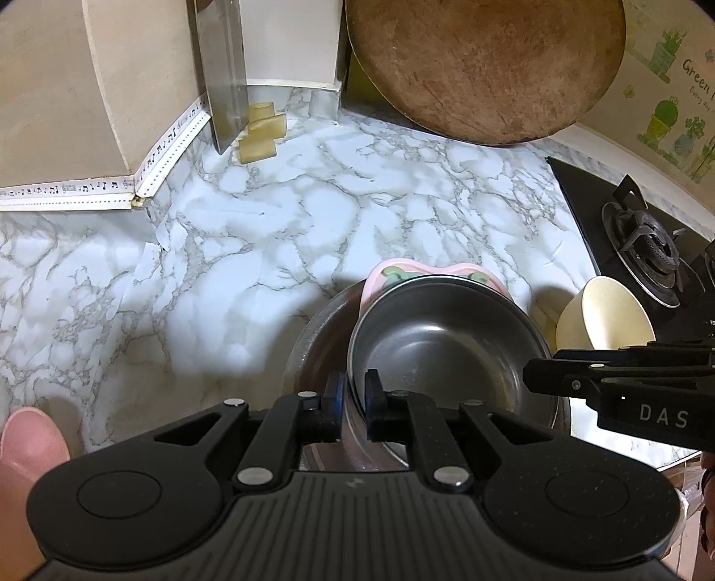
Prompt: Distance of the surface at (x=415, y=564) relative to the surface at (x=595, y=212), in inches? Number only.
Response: 21.4

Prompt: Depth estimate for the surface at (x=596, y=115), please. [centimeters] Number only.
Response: 44.8

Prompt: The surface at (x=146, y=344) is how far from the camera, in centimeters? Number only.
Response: 23.1

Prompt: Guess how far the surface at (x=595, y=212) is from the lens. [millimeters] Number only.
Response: 406

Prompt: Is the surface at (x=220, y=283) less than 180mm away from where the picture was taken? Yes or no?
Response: no

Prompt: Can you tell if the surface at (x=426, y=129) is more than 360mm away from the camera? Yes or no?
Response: yes

